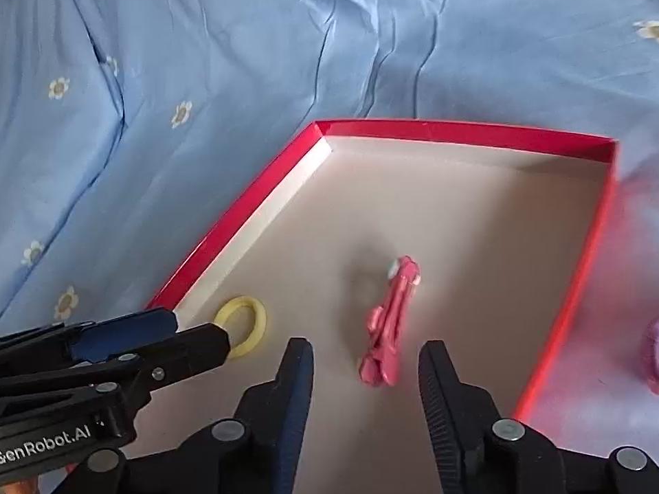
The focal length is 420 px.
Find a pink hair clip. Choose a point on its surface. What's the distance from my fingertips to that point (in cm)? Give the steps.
Where the fingertips would meet: pixel (362, 357), depth ≈ 12.9 cm
Pink hair clip: pixel (390, 321), depth ≈ 18.0 cm
Forward = object depth - fingertip depth = 18.0 - 12.9 = 5.1 cm
Right of the fingertips ≈ 1.2 cm
Down from the fingertips ≈ -0.2 cm
Distance = √(forward² + right² + down²) = √(5.1² + 1.2² + (-0.2)²) = 5.2 cm
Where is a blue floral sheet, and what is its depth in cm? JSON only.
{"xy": [488, 11], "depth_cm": 32.4}
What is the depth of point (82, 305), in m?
0.38
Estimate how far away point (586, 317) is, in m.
0.15
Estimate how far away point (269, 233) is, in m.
0.28
